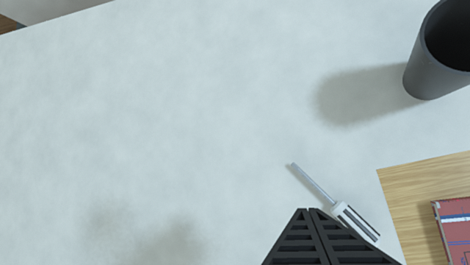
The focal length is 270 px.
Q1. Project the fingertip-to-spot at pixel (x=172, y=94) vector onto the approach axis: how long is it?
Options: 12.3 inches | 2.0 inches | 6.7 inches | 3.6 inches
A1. 12.3 inches

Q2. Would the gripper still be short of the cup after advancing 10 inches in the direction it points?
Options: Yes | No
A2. No

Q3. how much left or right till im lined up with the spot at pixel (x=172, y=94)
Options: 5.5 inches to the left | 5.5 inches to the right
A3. 5.5 inches to the left

